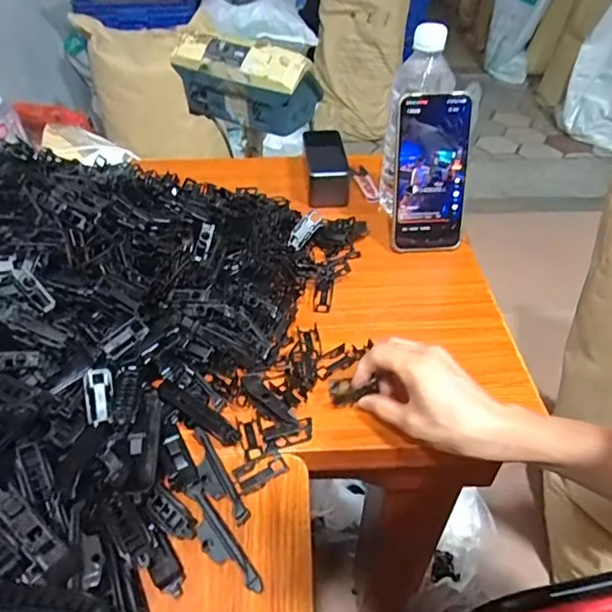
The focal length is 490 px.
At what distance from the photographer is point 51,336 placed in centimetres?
36.1

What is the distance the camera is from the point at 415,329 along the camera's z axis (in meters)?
0.48

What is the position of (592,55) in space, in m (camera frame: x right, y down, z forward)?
(1.086, -0.947, 1.872)

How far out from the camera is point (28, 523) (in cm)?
29.0

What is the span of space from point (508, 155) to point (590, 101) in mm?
411

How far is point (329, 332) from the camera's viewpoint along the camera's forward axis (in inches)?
18.99

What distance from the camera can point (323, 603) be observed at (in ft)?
2.69

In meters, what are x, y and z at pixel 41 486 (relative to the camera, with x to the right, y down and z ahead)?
(-0.169, 0.115, 0.316)

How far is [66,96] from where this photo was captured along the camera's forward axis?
80.55 inches

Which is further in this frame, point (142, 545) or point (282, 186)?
point (282, 186)

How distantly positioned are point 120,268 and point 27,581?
0.24m

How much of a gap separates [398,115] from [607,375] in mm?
479

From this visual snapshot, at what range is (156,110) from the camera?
143.9 cm

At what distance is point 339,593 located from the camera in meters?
0.82

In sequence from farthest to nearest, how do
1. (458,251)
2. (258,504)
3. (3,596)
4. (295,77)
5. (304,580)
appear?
(295,77) → (458,251) → (258,504) → (304,580) → (3,596)

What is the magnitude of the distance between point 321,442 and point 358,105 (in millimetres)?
1945

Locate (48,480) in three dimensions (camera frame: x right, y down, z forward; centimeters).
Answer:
(-16.7, 11.3, 32.0)

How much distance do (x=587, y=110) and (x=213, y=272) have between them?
2.16 meters

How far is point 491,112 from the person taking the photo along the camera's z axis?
2298 mm

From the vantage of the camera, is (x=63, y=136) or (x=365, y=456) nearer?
(x=365, y=456)

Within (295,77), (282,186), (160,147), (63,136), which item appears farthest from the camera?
(160,147)

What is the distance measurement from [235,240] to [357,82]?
180.1 centimetres

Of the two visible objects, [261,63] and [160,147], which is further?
[160,147]
